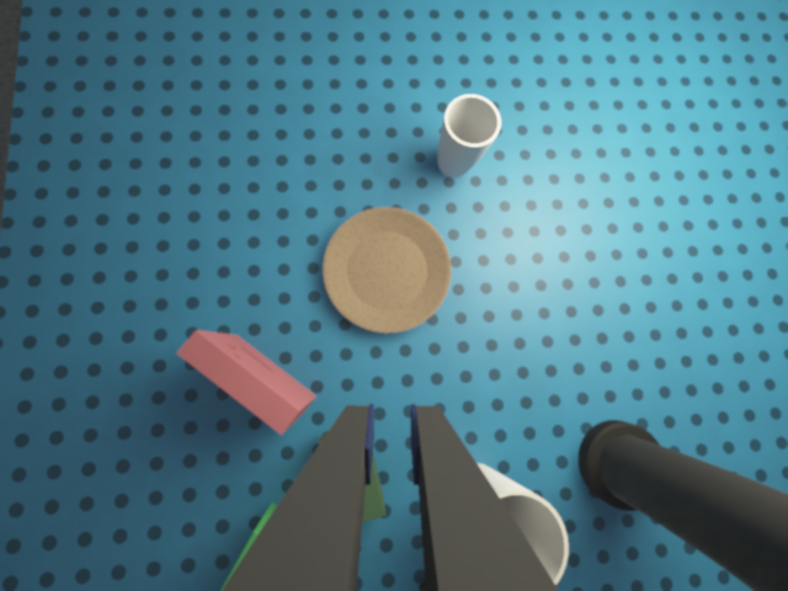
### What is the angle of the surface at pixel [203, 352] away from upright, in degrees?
Roughly 90°

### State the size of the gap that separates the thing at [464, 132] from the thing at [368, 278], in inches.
Roughly 2.5 inches

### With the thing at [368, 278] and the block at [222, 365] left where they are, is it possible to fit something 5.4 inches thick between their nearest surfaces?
No

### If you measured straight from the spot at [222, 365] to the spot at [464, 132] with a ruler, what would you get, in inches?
Roughly 14.0 inches

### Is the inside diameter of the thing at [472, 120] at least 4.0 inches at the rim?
No

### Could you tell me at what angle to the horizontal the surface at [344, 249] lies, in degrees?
Roughly 22°

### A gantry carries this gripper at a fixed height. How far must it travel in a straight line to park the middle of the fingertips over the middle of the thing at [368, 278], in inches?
Roughly 4.4 inches

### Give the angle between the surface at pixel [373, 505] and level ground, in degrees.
Roughly 0°

